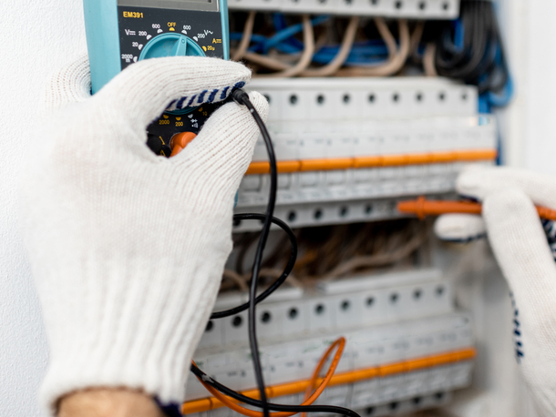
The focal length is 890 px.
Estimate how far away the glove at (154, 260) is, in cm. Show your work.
Edges: (163, 57), (77, 416)
Physical span ≈ 17.1 cm
Apparent span = √((163 - 77)² + (416 - 57)²) = 369 px
Depth = focal length · physical span / apparent span = 890 · 17.1 / 369 = 41.2 cm
